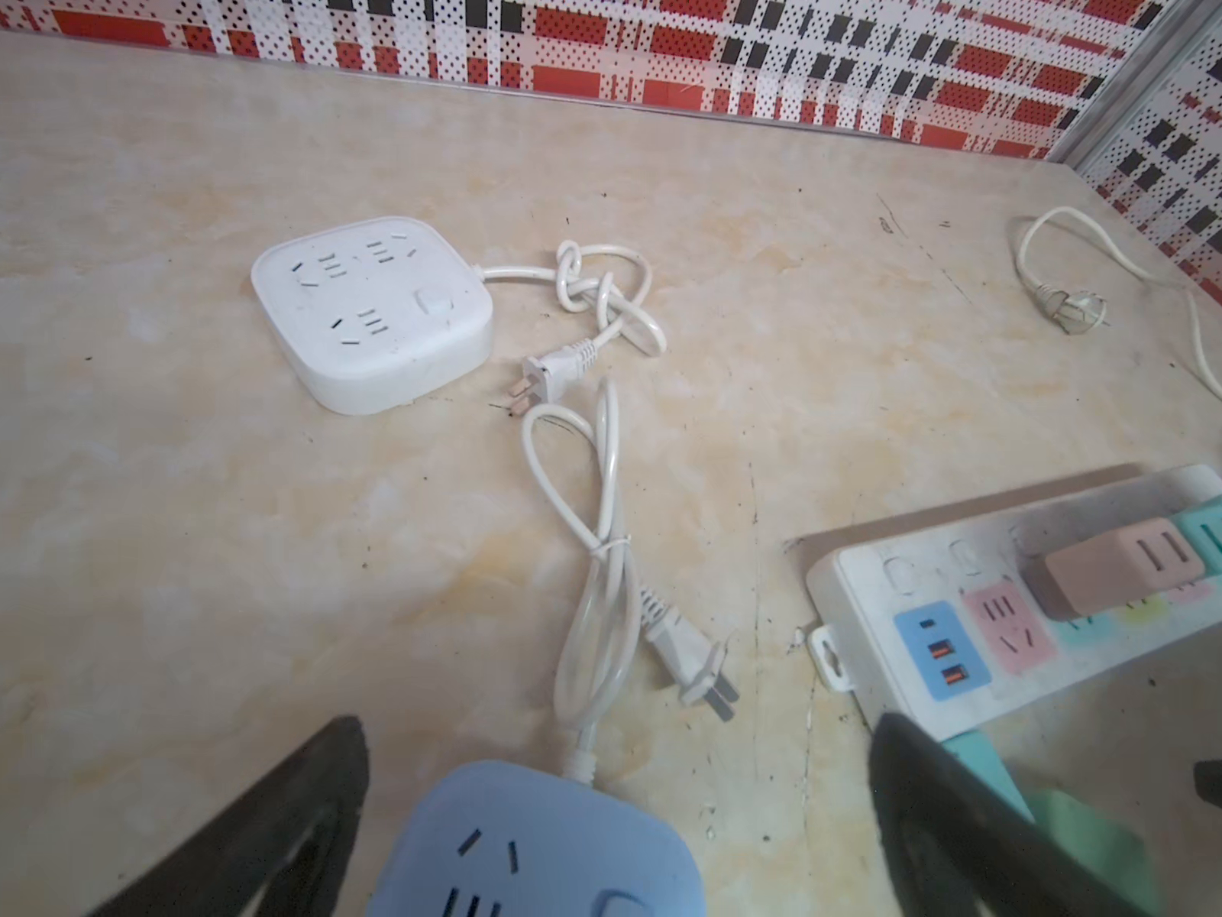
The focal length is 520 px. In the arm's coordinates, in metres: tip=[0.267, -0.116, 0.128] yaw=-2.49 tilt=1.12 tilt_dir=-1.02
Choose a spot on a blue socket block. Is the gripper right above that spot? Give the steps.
Blue socket block: at (950, 663)
Spot straight below the gripper: (558, 795)
Offset right in the picture ≈ 0.164 m
Offset up in the picture ≈ 0.047 m
Picture right, in the arm's axes = (cos(yaw), sin(yaw)) = (cos(-2.49), sin(-2.49)) = (-0.795, -0.606)
Picture up, in the arm's axes = (-sin(yaw), cos(yaw)) = (0.606, -0.795)
Move = offset right × picture right + offset up × picture up = 0.164 × (-0.795, -0.606) + 0.047 × (0.606, -0.795) = (-0.102, -0.137) m
Target = tip + move = (0.267, -0.116) + (-0.102, -0.137) = (0.165, -0.253) m
Length of the move = √((-0.102)² + (-0.137)²) = 0.171 m
Lined up (within 0.02 m)? 0.171 ≥ 0.02, so no
